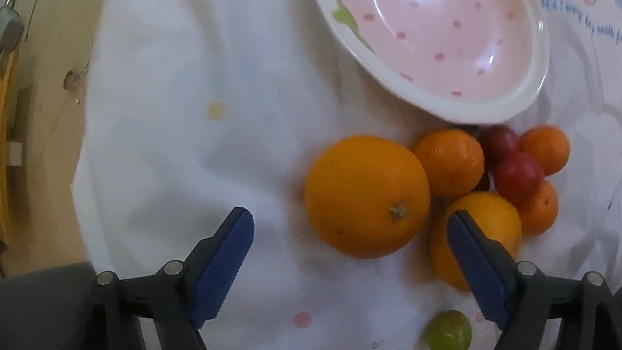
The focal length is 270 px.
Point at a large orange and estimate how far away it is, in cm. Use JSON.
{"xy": [366, 193], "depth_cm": 11.4}
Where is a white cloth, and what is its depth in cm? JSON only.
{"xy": [211, 23], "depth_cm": 12.8}
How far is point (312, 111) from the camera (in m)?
0.150
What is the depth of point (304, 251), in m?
0.137
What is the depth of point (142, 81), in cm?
12.1
